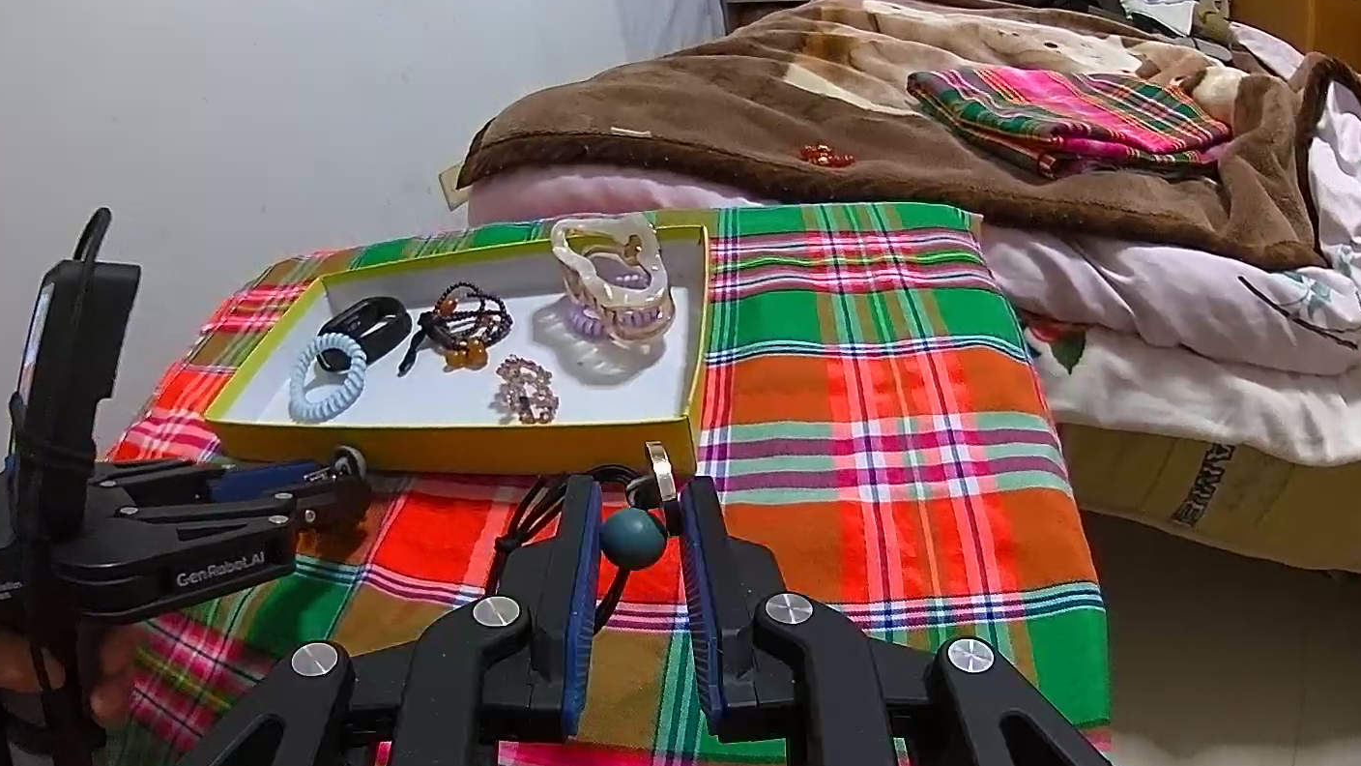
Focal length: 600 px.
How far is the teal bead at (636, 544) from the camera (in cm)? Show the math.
Physical span ≈ 1.3 cm
Edges: (609, 517), (655, 563)
Apparent span = √((655 − 609)² + (563 − 517)²) = 65 px
Depth = focal length × physical span / apparent span = 600 × 1.3 / 65 = 12.0 cm
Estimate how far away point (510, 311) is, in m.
0.354
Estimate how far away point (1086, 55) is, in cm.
89.1
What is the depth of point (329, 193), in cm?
103.0
